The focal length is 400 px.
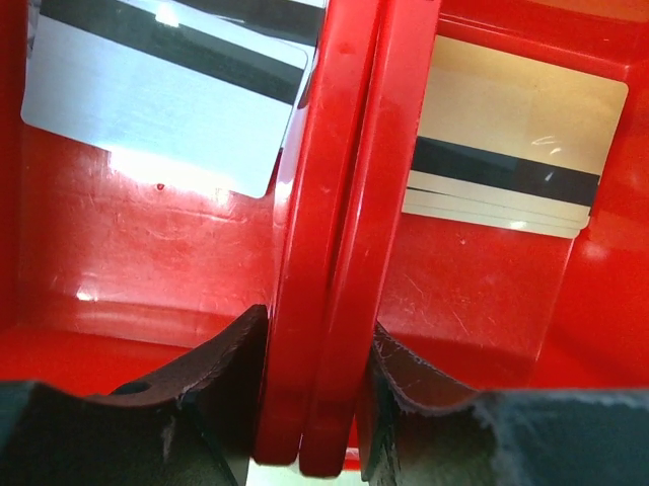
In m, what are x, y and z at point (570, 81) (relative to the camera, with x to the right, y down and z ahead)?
(0.103, -0.071, 0.167)

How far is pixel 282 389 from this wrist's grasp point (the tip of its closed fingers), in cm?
5.1

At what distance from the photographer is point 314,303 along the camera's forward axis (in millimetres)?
95

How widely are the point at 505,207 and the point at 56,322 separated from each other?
0.199 meters

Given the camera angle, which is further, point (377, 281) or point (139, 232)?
point (139, 232)

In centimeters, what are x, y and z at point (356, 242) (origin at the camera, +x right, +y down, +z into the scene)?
(0.6, -0.1, 9.1)

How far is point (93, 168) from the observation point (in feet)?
0.497

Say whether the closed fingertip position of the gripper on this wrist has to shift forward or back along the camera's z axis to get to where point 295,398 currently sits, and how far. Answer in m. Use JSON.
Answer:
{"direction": "back", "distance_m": 0.048}

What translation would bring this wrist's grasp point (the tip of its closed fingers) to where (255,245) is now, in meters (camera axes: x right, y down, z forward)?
(-0.023, -0.025, 0.015)

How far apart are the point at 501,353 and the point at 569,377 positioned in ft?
0.094

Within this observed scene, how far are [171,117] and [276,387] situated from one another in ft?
0.354

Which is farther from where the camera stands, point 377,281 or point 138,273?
point 138,273

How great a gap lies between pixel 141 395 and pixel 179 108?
11.5 centimetres

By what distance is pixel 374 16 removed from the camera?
0.082 meters

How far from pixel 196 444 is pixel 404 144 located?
0.070 meters

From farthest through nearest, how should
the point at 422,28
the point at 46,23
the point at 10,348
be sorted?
the point at 10,348
the point at 46,23
the point at 422,28

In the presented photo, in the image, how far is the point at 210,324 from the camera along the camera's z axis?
6.62 inches

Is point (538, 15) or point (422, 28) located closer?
point (422, 28)

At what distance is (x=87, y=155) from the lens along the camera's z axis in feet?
0.494

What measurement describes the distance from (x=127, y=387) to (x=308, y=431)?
4.7 centimetres

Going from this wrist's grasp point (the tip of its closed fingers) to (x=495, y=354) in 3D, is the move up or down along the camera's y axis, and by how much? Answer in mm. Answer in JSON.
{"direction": "down", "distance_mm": 26}

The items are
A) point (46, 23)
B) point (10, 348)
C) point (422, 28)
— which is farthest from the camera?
point (10, 348)

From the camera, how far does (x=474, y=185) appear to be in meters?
0.171

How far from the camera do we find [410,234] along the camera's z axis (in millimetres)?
172

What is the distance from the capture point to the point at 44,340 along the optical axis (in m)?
0.160

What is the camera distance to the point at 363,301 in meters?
0.094

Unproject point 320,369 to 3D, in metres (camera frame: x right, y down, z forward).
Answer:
(-0.002, 0.030, 0.097)
